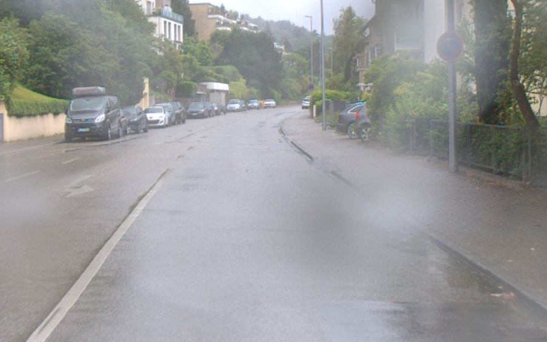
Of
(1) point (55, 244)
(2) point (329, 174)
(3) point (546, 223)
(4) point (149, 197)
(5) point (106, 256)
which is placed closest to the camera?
(5) point (106, 256)

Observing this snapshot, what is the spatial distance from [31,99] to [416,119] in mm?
26646

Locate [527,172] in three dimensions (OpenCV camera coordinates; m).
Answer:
(4.31, 0.02, 16.72)

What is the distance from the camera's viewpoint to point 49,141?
42180 mm

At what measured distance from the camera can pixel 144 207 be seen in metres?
14.4

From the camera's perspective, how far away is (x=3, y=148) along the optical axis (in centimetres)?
3610

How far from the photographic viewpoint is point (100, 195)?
16.4 m

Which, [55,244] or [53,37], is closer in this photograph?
[55,244]

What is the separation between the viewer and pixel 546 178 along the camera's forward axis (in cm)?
1668

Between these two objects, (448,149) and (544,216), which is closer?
(544,216)

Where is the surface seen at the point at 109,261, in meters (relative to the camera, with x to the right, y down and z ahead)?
(-1.59, 0.84, 9.53)

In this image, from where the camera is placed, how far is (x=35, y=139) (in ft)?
146

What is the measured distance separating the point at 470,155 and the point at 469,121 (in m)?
0.69

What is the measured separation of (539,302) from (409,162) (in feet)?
52.6

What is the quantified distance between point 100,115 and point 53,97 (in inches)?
479

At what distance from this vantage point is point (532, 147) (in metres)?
16.7

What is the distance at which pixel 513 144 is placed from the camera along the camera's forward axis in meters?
17.2

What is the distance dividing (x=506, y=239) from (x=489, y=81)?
1212 cm

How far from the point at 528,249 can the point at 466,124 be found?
35.6 feet

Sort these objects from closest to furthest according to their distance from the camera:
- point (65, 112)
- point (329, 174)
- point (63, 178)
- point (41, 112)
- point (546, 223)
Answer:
point (546, 223)
point (63, 178)
point (329, 174)
point (41, 112)
point (65, 112)

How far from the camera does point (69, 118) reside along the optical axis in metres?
43.1

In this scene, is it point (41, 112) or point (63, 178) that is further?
point (41, 112)

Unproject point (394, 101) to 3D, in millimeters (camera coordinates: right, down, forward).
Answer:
(3939, -2177, 31903)
